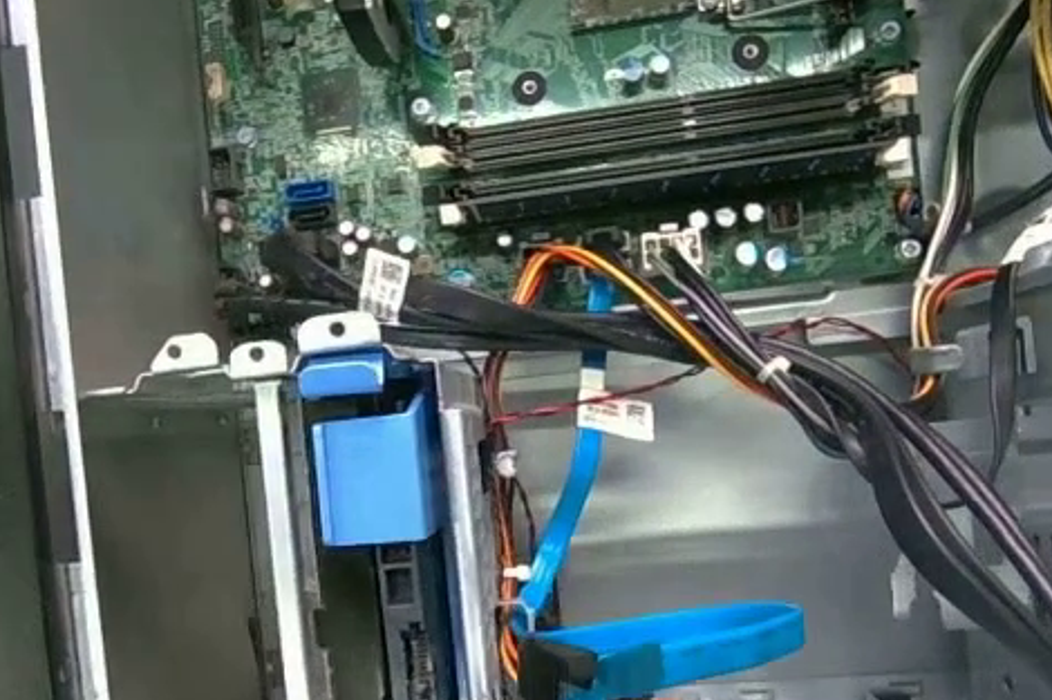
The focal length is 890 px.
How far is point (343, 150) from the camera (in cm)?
32.7
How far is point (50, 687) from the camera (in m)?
0.181
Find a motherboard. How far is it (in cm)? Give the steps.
Position in the image: (457, 81)
Opposite edges: (207, 93), (914, 93)
Size in the image = 914 - 207 = 707 px
Actual size ≈ 24.1 cm
Depth = focal length · actual size / size in the image = 890 · 24.1 / 707 = 30.3 cm
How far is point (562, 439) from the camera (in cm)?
33.4
